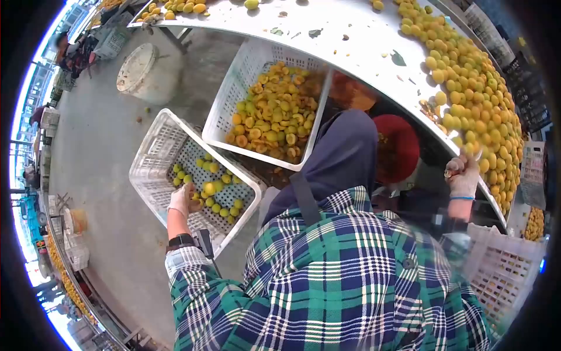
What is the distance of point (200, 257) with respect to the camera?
0.311m

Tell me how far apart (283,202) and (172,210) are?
0.280 metres

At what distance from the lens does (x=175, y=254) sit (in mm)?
282

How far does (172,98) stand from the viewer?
2.884 feet

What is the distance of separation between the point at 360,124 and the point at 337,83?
0.354 metres

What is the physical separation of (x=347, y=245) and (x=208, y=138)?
0.541m

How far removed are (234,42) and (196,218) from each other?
1005 mm

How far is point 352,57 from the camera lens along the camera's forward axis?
1.338 feet

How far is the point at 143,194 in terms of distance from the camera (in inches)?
22.62

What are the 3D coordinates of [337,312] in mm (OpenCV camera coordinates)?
(49, 129, 124)

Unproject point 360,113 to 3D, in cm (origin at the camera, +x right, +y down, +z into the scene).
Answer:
(16.2, -12.4, 34.2)

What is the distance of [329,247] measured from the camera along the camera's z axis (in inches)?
7.22

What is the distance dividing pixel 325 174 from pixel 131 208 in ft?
3.771

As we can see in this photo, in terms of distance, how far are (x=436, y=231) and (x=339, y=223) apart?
262mm

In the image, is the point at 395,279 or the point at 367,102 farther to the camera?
the point at 367,102

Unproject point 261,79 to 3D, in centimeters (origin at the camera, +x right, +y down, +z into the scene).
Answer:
(-11.2, -46.0, 80.1)

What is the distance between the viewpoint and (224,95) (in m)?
0.582

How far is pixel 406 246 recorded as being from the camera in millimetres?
168

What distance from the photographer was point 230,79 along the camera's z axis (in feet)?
1.899
